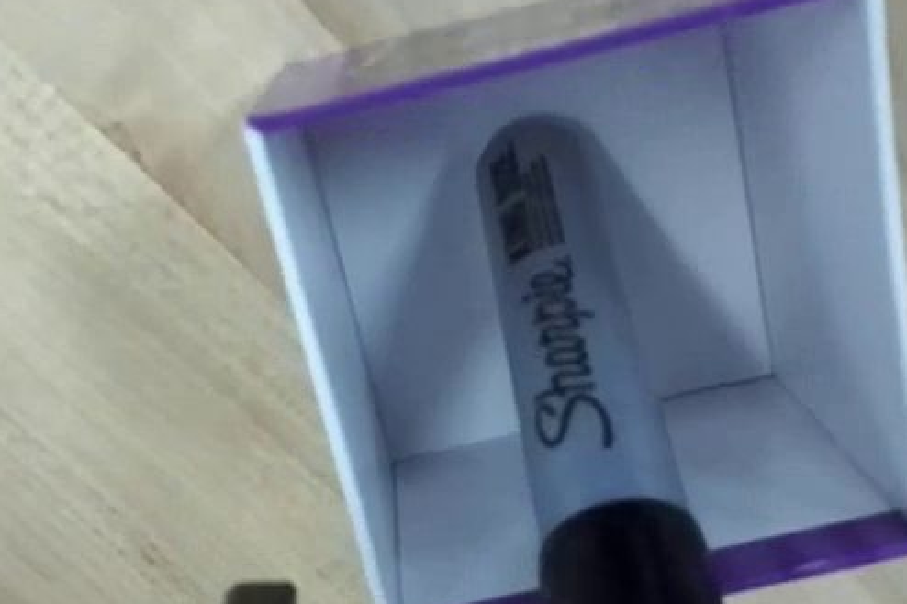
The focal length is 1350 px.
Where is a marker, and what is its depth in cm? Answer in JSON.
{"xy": [617, 520], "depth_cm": 17.6}
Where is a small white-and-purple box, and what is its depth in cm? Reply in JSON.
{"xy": [836, 252], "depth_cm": 20.1}
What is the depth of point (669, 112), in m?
0.246
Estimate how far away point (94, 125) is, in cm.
24.4
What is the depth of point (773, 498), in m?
0.214
